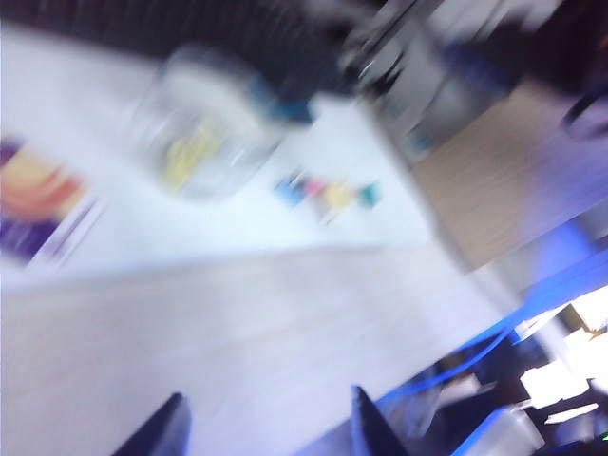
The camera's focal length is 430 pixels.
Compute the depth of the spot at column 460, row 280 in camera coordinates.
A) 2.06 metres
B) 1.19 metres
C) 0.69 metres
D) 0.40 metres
C
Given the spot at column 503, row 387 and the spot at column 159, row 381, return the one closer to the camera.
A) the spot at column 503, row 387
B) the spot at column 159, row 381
B
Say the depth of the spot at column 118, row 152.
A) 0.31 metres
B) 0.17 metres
A
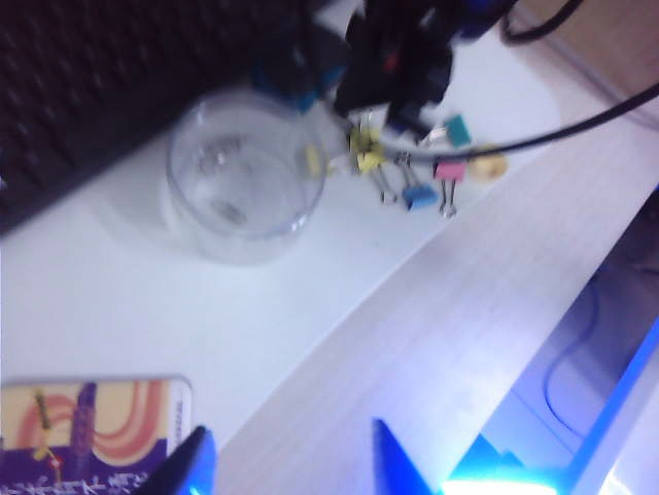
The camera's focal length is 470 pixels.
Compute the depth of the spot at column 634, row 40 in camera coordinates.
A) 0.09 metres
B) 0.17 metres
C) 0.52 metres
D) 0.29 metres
C
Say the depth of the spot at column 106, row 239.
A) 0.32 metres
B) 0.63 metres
A
